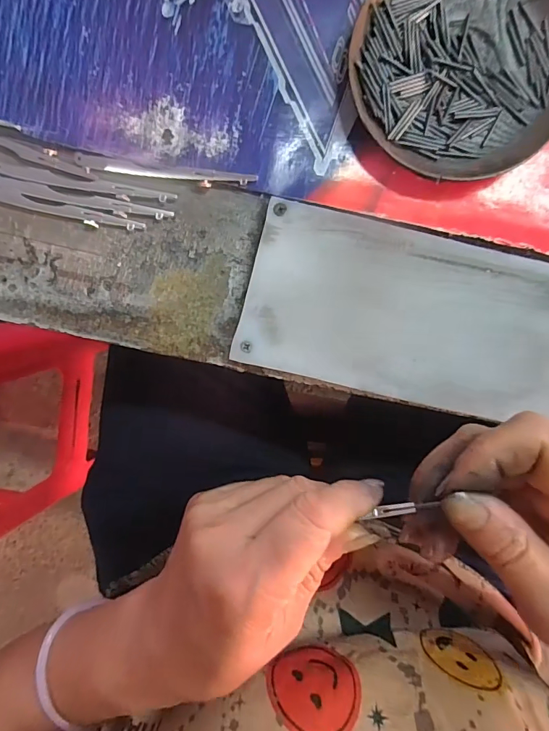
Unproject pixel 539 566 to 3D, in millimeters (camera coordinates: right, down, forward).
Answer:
(96, 73, 161)

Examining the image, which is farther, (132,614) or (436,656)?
(436,656)

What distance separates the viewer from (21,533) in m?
0.94

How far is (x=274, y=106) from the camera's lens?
23.5 cm

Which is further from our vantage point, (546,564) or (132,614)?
(132,614)

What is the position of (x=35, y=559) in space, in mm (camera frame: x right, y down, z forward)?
(-547, 442, 953)

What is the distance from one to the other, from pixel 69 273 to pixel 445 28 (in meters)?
0.25

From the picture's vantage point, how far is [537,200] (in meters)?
0.25

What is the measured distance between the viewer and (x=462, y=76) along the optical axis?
23.2 centimetres

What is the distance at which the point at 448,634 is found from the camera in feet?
0.88

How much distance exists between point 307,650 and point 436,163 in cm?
27.6

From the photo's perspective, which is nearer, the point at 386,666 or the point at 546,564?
the point at 546,564

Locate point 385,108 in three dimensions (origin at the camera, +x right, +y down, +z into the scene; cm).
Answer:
(5.8, -13.6, 22.4)

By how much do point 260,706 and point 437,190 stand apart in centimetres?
28.3

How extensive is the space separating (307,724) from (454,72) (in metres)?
0.34

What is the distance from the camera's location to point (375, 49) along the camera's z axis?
22.3 centimetres

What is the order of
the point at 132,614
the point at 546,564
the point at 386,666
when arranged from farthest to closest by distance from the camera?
the point at 386,666 > the point at 132,614 > the point at 546,564

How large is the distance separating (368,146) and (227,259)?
3.97 inches

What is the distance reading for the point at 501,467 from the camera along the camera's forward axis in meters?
0.16

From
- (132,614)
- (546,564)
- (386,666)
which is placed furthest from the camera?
(386,666)

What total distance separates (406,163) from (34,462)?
3.239 ft

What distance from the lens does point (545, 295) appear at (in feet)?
0.80

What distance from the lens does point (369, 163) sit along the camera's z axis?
0.791ft
